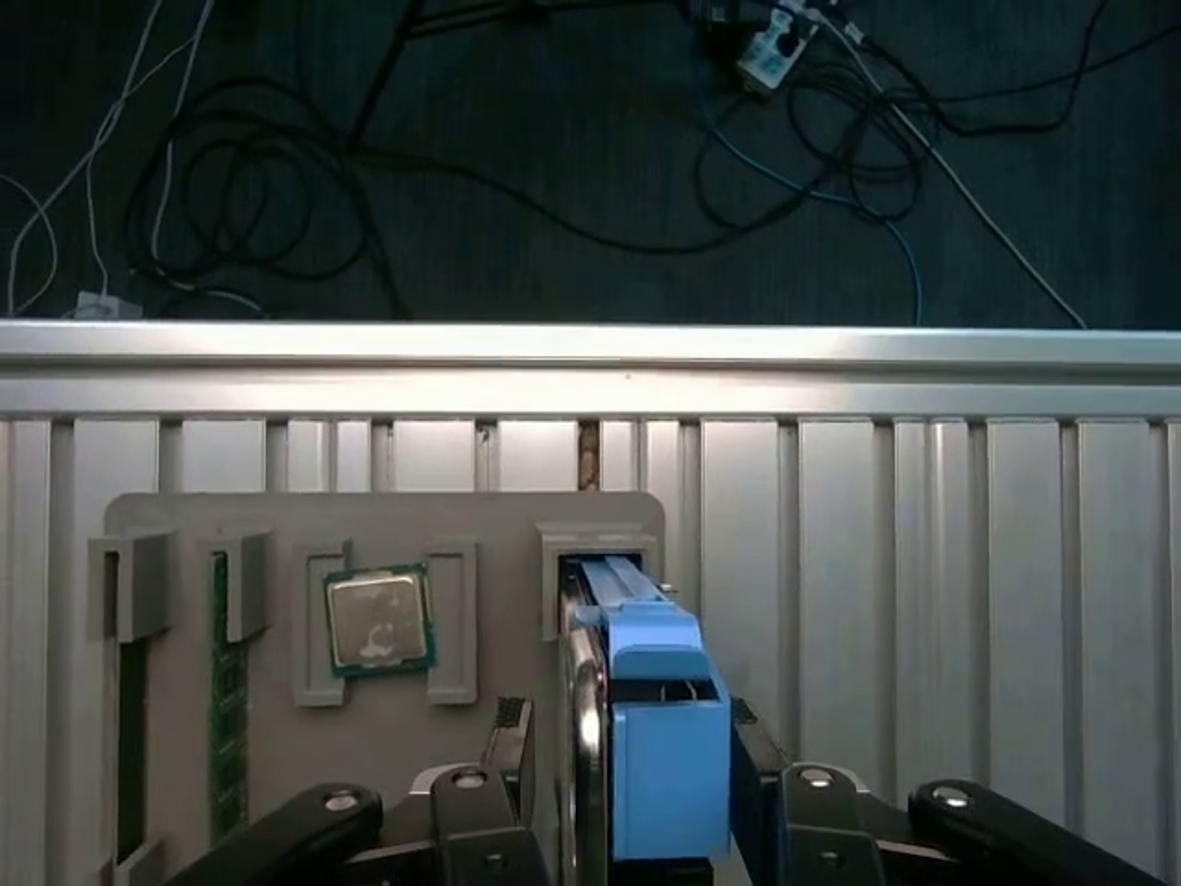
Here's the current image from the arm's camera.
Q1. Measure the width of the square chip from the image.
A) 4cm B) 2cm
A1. A

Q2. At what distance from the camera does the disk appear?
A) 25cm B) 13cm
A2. B

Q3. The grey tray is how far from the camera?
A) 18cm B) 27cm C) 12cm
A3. B

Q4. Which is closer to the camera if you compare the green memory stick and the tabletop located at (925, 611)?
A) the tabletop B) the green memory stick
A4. B

